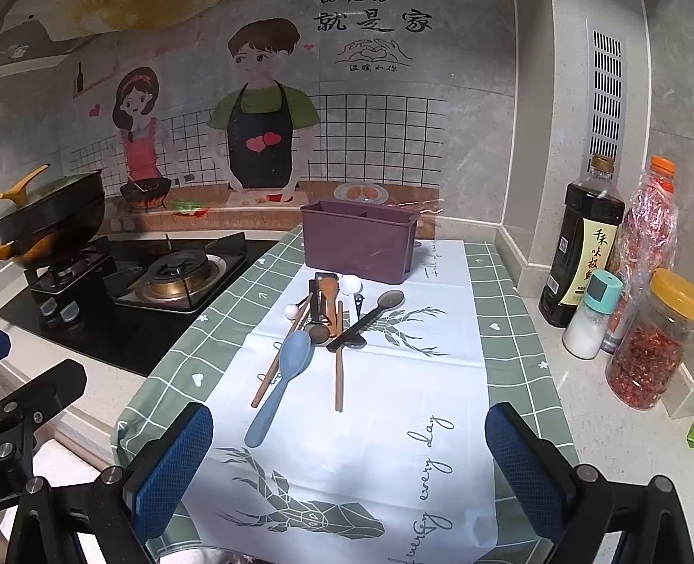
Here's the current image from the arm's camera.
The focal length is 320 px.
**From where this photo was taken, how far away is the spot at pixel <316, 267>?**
568 millimeters

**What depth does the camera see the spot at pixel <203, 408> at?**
96 millimeters

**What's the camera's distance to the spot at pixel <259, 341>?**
394 millimeters

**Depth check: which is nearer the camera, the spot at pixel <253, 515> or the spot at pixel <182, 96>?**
the spot at pixel <253, 515>

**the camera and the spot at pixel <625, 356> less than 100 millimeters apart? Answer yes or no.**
no

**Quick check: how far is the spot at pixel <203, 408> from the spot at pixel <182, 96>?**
820 millimeters

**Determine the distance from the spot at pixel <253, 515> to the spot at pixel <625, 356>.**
449 millimeters

